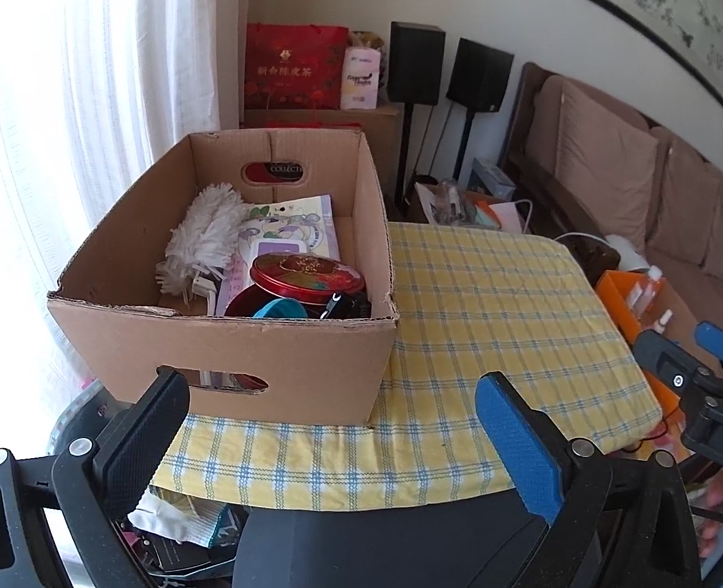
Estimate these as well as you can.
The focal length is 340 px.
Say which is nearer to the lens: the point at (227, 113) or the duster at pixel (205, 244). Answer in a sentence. That would be the duster at pixel (205, 244).
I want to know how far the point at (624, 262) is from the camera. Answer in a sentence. The camera is 31.1 inches from the point at (624, 262).
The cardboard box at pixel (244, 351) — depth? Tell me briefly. Roughly 7.8 inches.
